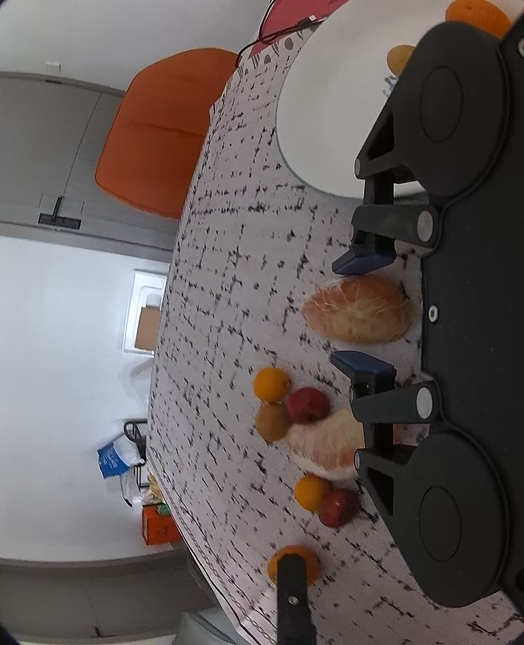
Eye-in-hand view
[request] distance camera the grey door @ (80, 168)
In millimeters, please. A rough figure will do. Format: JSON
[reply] {"value_mm": 1183}
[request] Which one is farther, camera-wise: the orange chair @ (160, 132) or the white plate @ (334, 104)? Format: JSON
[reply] {"value": "orange chair"}
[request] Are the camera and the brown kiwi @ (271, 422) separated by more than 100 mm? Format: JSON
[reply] {"value": true}
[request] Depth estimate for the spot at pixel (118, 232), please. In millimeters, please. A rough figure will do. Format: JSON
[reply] {"value_mm": 1396}
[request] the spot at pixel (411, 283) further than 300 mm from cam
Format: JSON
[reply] {"value": false}
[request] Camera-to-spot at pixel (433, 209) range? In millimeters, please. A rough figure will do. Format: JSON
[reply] {"value_mm": 53}
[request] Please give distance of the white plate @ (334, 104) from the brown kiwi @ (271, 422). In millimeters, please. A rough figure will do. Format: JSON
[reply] {"value_mm": 230}
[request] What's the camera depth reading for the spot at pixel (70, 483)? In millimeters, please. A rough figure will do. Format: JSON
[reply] {"value_mm": 1502}
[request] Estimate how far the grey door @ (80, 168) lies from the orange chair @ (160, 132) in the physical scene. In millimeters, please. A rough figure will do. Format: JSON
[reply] {"value_mm": 957}
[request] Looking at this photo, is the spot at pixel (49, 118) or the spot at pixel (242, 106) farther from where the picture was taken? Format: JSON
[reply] {"value": "spot at pixel (49, 118)"}
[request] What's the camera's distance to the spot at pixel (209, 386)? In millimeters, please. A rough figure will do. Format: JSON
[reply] {"value_mm": 295}
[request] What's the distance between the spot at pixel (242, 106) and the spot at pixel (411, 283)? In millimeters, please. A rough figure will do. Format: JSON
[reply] {"value_mm": 312}
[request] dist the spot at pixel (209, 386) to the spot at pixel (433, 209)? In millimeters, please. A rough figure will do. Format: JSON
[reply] {"value_mm": 276}
